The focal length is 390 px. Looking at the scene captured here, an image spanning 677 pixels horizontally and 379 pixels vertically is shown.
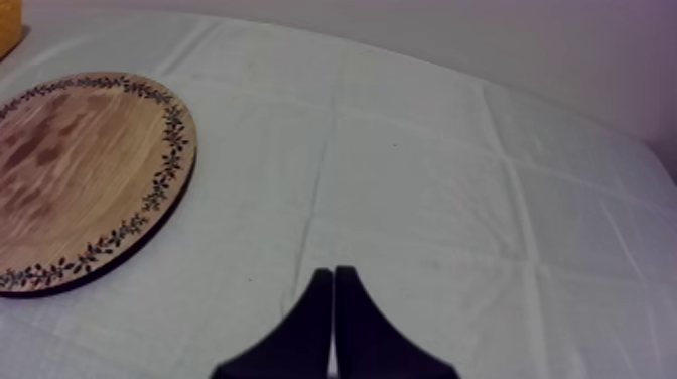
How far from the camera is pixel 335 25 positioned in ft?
1.912

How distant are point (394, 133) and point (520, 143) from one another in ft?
0.646

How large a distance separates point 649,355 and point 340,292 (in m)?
0.416

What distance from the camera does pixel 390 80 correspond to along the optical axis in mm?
539

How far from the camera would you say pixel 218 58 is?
48.6cm

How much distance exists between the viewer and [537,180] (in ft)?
1.514

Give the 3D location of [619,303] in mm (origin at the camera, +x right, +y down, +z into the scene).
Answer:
(300, 126, 348)

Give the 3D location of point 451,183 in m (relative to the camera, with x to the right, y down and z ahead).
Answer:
(0.110, -0.008, 0.416)

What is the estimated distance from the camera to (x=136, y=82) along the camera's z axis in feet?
1.322

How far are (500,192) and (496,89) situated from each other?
10.19 inches

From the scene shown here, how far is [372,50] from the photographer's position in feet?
1.930

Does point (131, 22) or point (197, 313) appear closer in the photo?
point (197, 313)

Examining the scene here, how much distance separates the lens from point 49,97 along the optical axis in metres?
0.360

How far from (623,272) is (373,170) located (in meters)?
0.329

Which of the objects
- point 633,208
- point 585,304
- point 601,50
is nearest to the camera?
point 585,304

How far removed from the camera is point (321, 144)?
40.8 centimetres

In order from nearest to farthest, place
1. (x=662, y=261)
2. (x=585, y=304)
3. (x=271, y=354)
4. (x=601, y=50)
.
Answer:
1. (x=271, y=354)
2. (x=585, y=304)
3. (x=662, y=261)
4. (x=601, y=50)

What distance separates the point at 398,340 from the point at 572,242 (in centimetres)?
40.8

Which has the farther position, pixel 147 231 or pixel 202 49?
pixel 202 49

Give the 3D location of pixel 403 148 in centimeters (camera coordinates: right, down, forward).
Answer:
(6.0, -4.8, 43.8)

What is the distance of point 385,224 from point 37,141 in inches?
14.72

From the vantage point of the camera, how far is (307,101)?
45.7 centimetres
